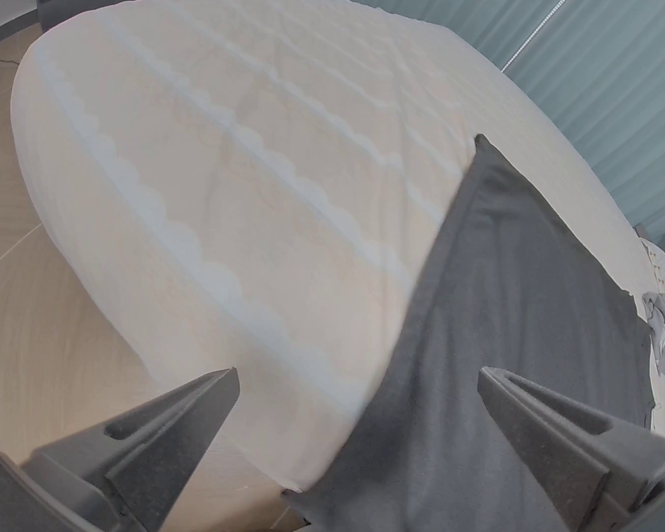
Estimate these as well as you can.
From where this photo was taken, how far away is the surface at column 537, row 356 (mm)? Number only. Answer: 177
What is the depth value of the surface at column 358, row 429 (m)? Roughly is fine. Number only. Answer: 0.12
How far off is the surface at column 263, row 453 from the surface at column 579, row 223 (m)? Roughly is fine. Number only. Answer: 0.58
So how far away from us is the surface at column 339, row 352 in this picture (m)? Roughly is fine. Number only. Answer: 0.13
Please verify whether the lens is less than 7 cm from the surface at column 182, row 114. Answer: no
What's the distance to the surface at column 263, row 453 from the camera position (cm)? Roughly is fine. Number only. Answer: 12
